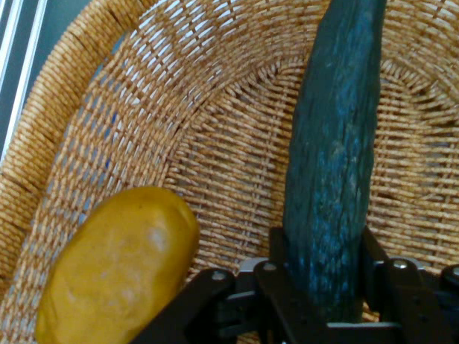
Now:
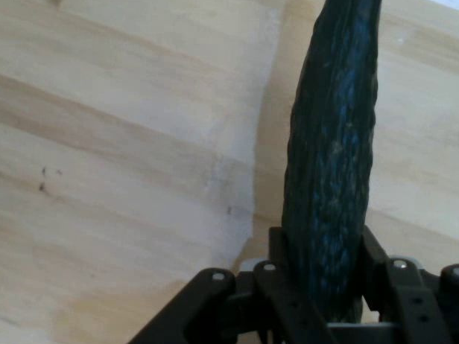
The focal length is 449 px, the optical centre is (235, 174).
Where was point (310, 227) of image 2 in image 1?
moved
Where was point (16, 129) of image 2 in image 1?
out of view
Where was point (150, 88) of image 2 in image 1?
out of view
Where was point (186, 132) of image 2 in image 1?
out of view
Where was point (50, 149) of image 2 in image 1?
out of view
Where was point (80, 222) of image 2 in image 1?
out of view
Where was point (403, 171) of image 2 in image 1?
out of view
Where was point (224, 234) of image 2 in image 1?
out of view
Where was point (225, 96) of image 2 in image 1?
out of view
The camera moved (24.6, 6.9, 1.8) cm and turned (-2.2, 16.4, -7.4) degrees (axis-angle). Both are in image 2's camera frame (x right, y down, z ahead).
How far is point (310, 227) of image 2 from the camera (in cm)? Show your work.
In image 1: it moved, so can't triangulate
Depth by eye ~ 15.6 cm
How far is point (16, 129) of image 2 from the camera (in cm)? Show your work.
In image 1: out of view, so can't triangulate
Depth by eye ~ 24.0 cm
